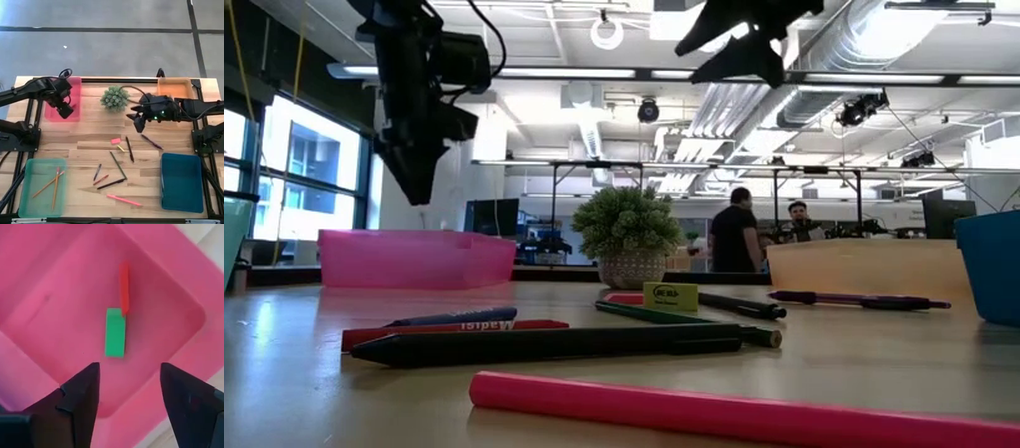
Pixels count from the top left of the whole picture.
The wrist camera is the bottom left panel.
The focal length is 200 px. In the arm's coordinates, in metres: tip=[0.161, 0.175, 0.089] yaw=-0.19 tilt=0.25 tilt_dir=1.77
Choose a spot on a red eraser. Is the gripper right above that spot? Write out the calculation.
Red eraser: pixel (124, 287)
Spot straight below the gripper: (135, 344)
Gap right in the picture: about -0.011 m
Gap up in the picture: about 0.056 m
Picture right, in the arm's axes = (cos(yaw), sin(yaw)) = (cos(-0.19), sin(-0.19)) = (0.982, -0.189)
Picture up, in the arm's axes = (-sin(yaw), cos(yaw)) = (0.189, 0.982)
Move = gap right * picture right + gap up * picture up = -0.011 * (0.982, -0.189) + 0.056 * (0.189, 0.982) = (0.000, 0.057) m
Goal = tip + move = (0.161, 0.175) + (0.000, 0.057) = (0.161, 0.232) m
Length of the move = sqrt(0.000^2 + 0.057^2) = 0.057 m
Lined up (within 0.02 m)? 0.057 >= 0.02, so no
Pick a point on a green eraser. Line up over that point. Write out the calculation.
Green eraser: pixel (114, 332)
Spot straight below the gripper: (135, 344)
Gap right in the picture: about -0.022 m
Gap up in the picture: about 0.013 m
Picture right, in the arm's axes = (cos(yaw), sin(yaw)) = (cos(-0.19), sin(-0.19)) = (0.982, -0.189)
Picture up, in the arm's axes = (-sin(yaw), cos(yaw)) = (0.189, 0.982)
Move = gap right * picture right + gap up * picture up = -0.022 * (0.982, -0.189) + 0.013 * (0.189, 0.982) = (-0.019, 0.017) m
Goal = tip + move = (0.161, 0.175) + (-0.019, 0.017) = (0.142, 0.192) m
Length of the move = sqrt((-0.019)^2 + 0.017^2) = 0.025 m
Lined up already (within 0.02 m)? 0.025 >= 0.02, so no
